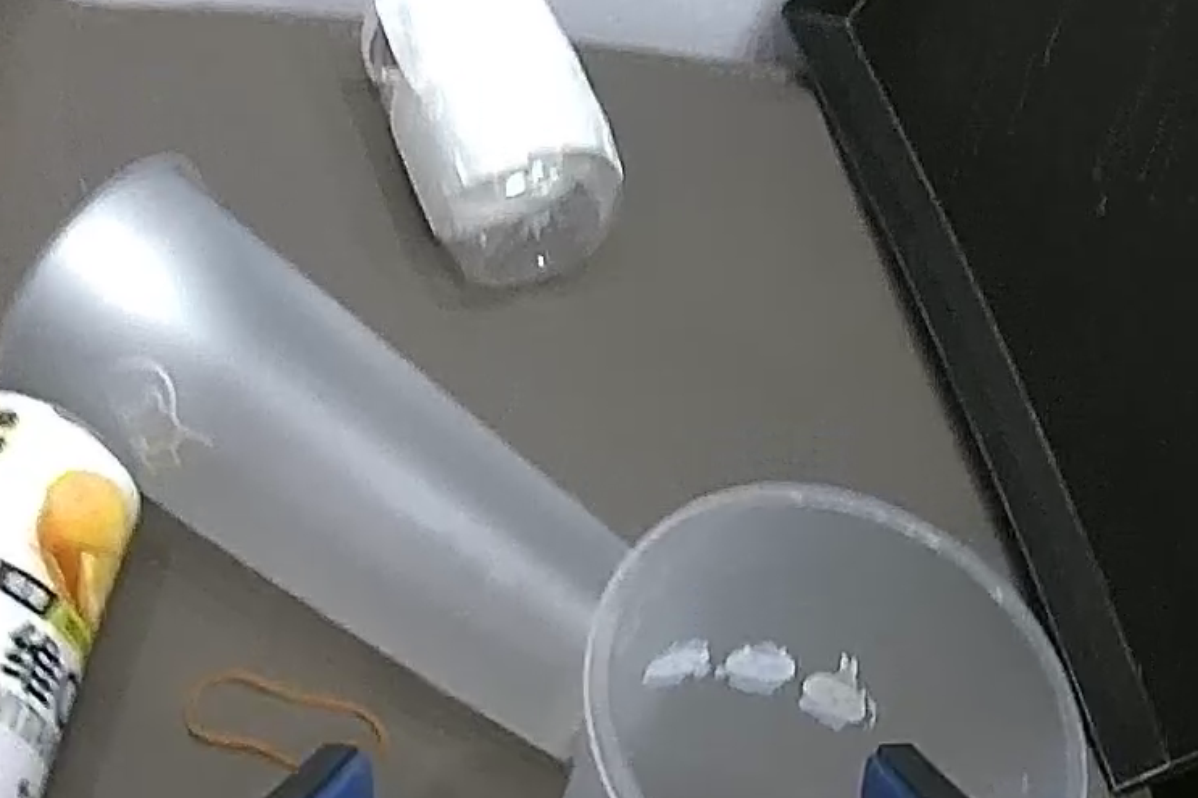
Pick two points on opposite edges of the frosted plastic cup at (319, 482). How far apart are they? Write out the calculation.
Real size ≈ 6.7 cm
Edges: (251, 568), (412, 368)
Apparent size = √((412 − 251)² + (568 − 368)²) = 257 px
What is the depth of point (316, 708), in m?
0.312
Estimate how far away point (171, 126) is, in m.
0.383
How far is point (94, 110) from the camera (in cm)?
37.5
